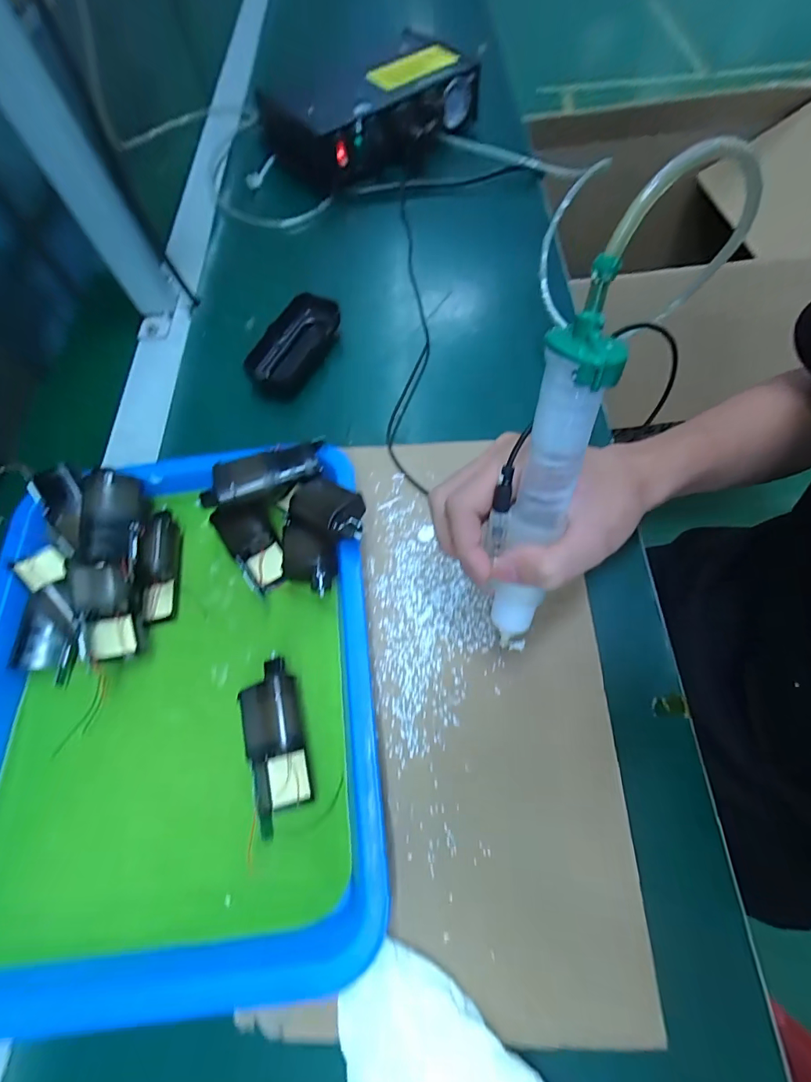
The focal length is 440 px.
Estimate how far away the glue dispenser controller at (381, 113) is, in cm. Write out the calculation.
Opposite edges: (270, 150), (480, 67)
Physical span ≈ 27.1 cm
Span in pixels = sqrt((480 - 270)^2 + (150 - 67)^2) = 226 px
Distance = focal length * physical span / span in pixels = 440 * 27.1 / 226 = 52.8 cm
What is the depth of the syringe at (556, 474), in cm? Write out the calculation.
Opposite edges: (615, 256), (494, 627)
Physical span ≈ 18.8 cm
Span in pixels = sqrt((615 - 494)^2 + (627 - 256)^2) = 390 px
Distance = focal length * physical span / span in pixels = 440 * 18.8 / 390 = 21.2 cm
